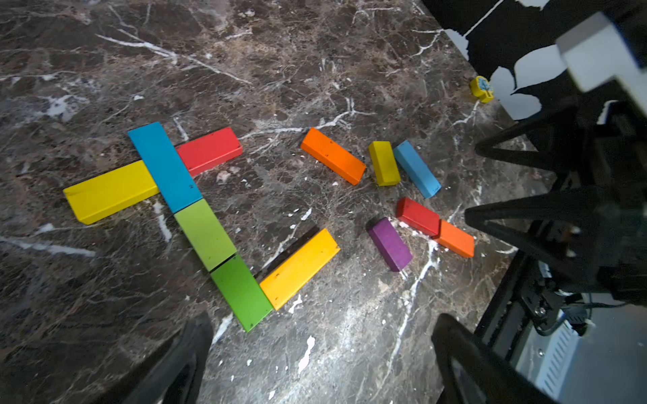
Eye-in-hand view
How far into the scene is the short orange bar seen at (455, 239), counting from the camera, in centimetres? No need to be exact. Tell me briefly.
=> 32 cm or so.
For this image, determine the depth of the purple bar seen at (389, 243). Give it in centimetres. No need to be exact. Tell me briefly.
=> It's 28 cm away.
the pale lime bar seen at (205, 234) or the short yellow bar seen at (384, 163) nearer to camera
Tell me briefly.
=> It looks like the pale lime bar is nearer.
